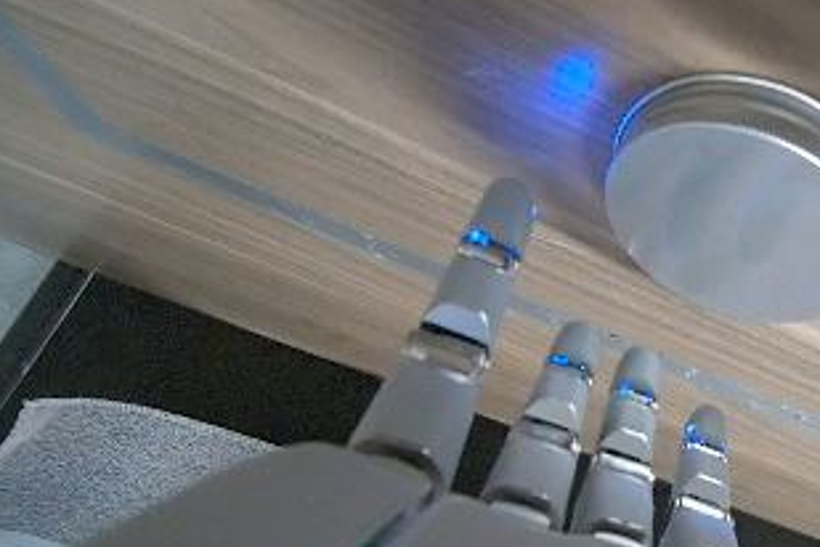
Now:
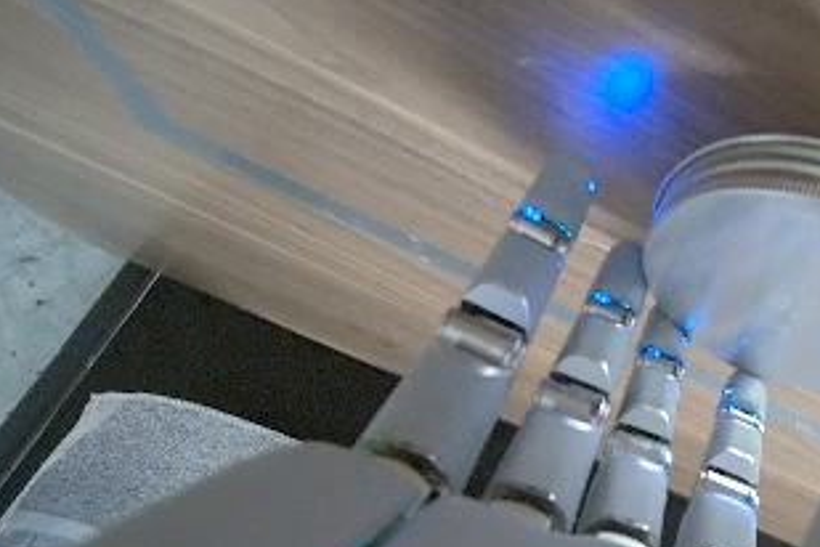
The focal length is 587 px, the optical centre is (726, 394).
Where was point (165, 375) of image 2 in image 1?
[105, 378]
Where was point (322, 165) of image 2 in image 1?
[269, 167]
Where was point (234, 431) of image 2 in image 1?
[185, 432]
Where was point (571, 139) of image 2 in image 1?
[521, 143]
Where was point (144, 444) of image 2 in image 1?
[89, 450]
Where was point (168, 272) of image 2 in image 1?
[102, 271]
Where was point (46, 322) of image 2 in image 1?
out of view
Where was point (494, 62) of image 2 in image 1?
[442, 72]
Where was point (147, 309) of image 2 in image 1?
[82, 310]
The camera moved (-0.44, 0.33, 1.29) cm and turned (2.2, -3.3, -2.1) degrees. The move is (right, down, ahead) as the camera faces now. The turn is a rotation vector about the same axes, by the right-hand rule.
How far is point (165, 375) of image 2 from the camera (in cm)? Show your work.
Same point in image 1: (105, 378)
Lens distortion: small
With the camera's turn undone = (105, 378) rotated by (-2.2, 3.3, 2.1) degrees = (174, 380)
Parallax in x = 174 - 165 = 9 px, too small to triangulate
Estimated depth ≈ 44.4 cm
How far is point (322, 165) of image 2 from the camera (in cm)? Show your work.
Same point in image 1: (269, 167)
Lens distortion: small, but non-square pixels can throw off triangulation
Estimated depth ≈ 23.4 cm
